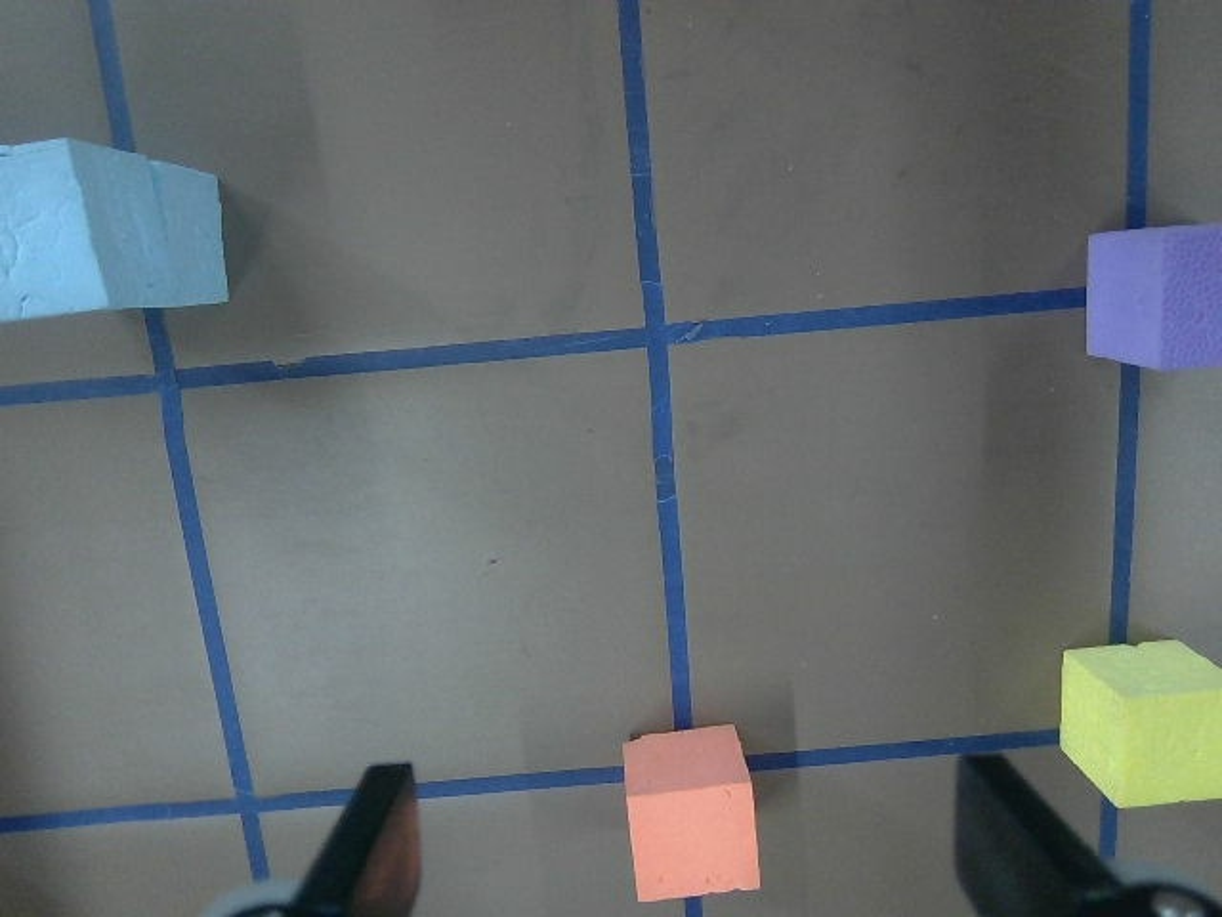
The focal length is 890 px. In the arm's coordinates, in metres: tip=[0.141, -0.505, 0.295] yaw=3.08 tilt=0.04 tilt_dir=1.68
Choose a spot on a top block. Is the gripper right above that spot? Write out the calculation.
Top block: pixel (1156, 277)
Where the gripper would land: (635, 484)
Gap right in the picture ≈ 0.223 m
Gap up in the picture ≈ 0.095 m
Picture right, in the arm's axes = (cos(yaw), sin(yaw)) = (cos(3.08), sin(3.08)) = (-0.998, 0.062)
Picture up, in the arm's axes = (-sin(yaw), cos(yaw)) = (-0.062, -0.998)
Move = gap right × picture right + gap up × picture up = 0.223 × (-0.998, 0.062) + 0.095 × (-0.062, -0.998) = (-0.228, -0.081) m
New position = tip + move = (0.141, -0.505) + (-0.228, -0.081) = (-0.087, -0.586) m
Length of the move = √((-0.228)² + (-0.081)²) = 0.242 m
Lined up (within 0.02 m)? 0.242 ≥ 0.02, so no
